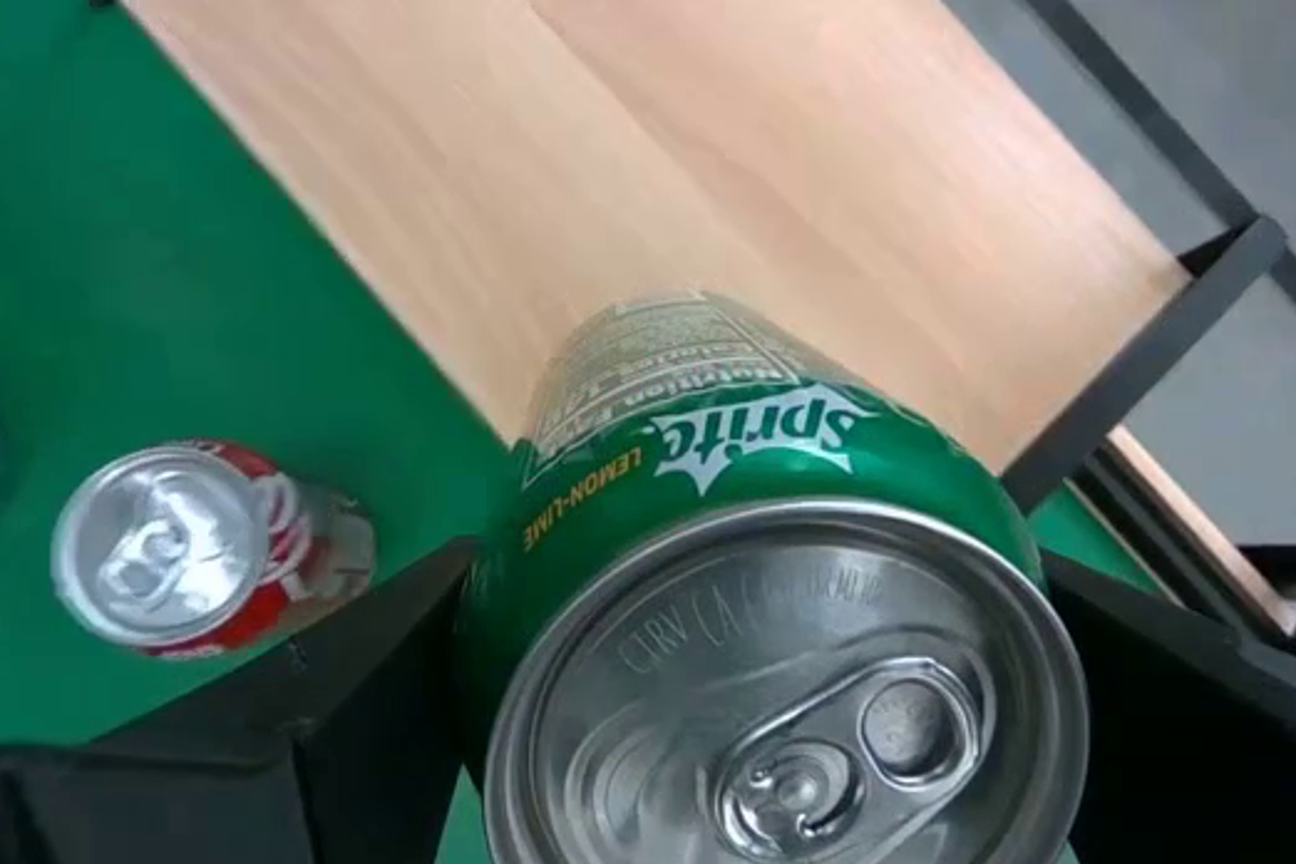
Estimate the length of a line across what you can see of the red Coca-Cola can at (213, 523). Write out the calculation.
Real span ≈ 6.1 cm
Opposite edges: (213, 440), (213, 654)
Span in pixels = 654 - 440 = 214 px
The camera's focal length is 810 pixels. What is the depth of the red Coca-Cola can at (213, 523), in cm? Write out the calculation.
Depth = focal length × real span / span in pixels = 810 × 6.1 / 214 = 23.1 cm
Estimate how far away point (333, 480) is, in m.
0.35
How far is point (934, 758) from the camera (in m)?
0.07
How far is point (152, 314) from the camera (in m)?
0.35
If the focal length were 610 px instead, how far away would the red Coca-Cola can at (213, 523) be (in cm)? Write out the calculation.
Depth = focal length × real span / span in pixels = 610 × 6.1 / 214 = 17.4 cm
